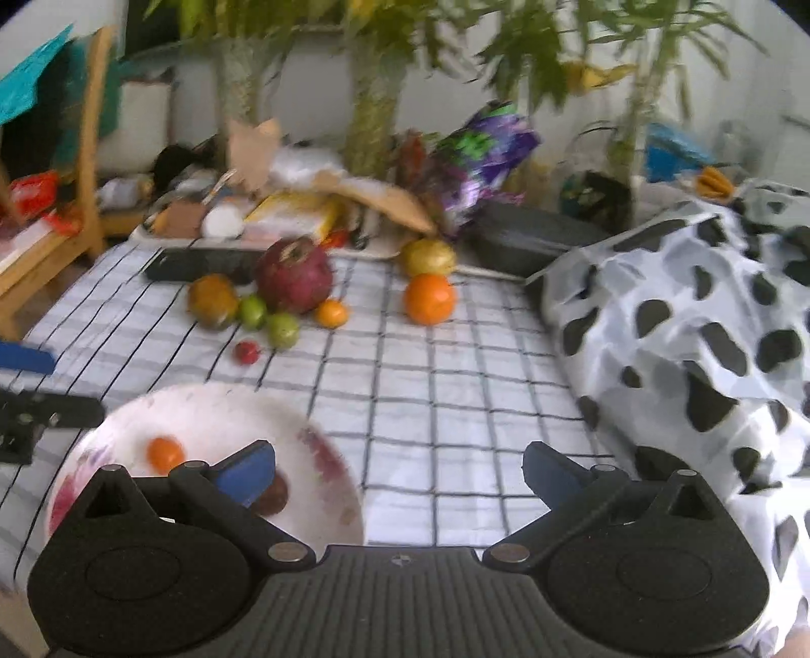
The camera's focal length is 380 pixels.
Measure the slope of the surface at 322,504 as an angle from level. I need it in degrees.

33

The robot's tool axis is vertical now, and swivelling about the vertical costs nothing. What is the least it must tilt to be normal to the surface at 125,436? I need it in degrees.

47

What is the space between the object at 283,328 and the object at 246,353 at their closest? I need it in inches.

0.5

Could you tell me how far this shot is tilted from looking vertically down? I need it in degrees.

53

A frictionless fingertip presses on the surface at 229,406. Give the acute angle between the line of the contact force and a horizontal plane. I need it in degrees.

44

